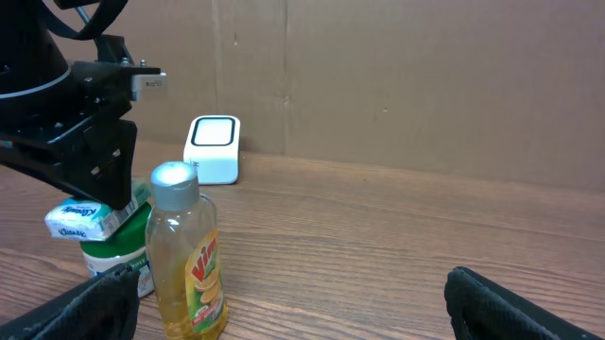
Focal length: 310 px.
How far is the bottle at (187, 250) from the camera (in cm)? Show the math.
Real size ≈ 5.0 cm
Edges: (148, 255), (218, 247)
Size in the image = √((218 - 148)² + (255 - 247)²) = 70 px
Depth = focal length × real size / size in the image = 310 × 5.0 / 70 = 22.1 cm
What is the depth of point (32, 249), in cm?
36.7
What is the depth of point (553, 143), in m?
0.534
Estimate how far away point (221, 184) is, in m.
0.529
